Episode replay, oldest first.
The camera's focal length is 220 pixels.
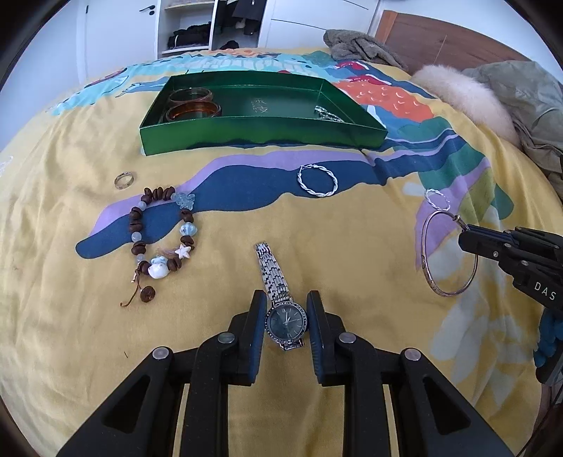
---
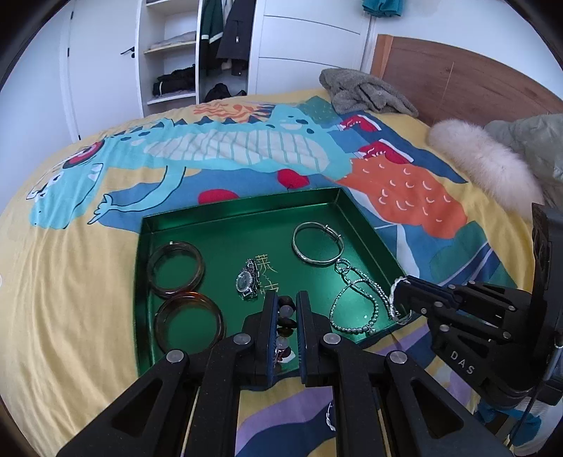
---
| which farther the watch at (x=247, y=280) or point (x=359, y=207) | point (x=359, y=207) |
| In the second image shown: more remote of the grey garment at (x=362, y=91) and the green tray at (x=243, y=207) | grey garment |
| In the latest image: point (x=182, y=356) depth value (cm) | 6.5 |
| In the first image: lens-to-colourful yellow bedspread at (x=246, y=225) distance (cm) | 15.4 |
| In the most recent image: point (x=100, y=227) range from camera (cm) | 25.6 |
